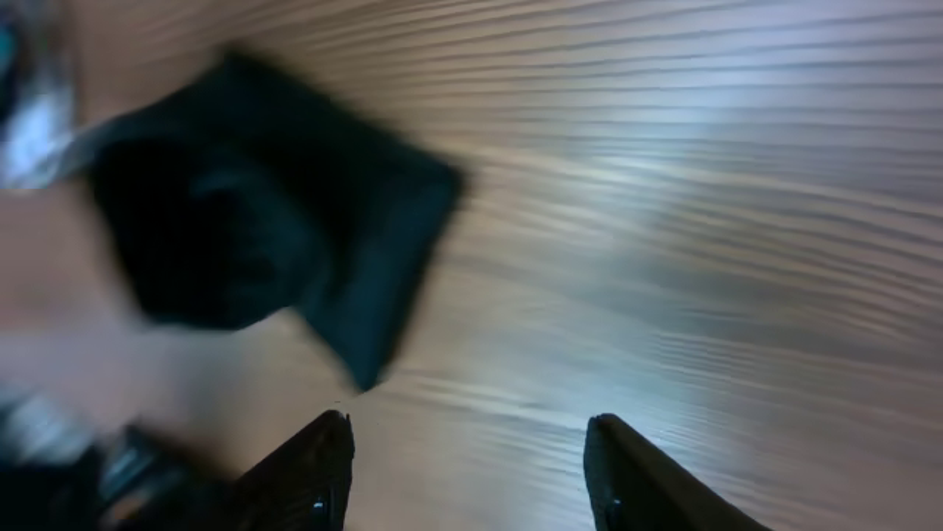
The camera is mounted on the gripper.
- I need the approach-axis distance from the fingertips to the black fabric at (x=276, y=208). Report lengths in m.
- The black fabric at (x=276, y=208): 0.281 m.
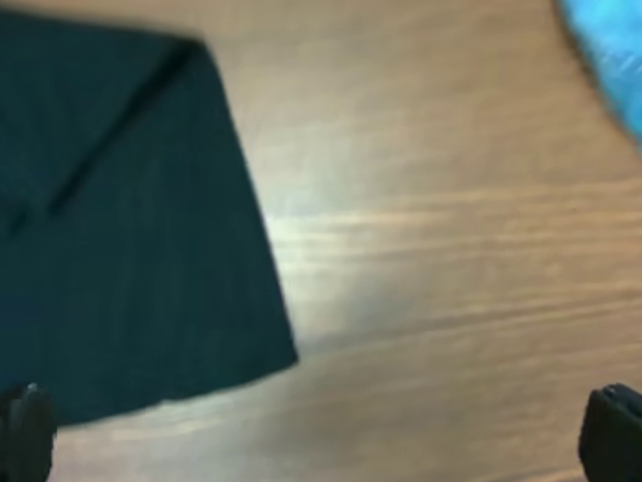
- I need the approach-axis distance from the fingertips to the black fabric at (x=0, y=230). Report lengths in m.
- The black fabric at (x=0, y=230): 0.234 m.
